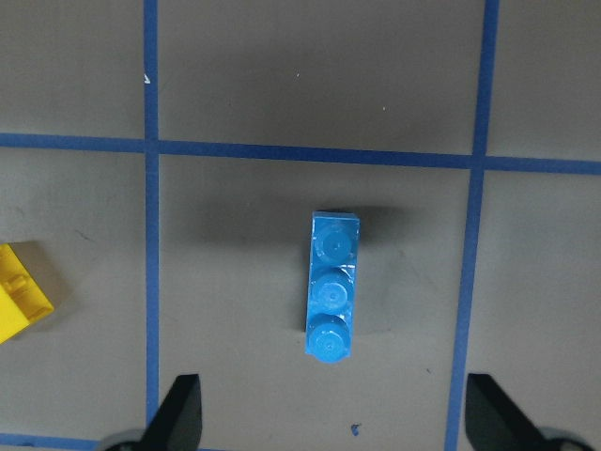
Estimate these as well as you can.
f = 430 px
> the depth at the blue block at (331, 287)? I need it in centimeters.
About 26.7 cm.
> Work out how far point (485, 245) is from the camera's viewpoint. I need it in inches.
The depth is 11.7 in.
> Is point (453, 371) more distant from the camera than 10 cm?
yes
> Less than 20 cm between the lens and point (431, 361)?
no
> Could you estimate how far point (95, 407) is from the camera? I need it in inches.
12.6 in.
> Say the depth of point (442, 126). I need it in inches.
Its depth is about 11.3 in.
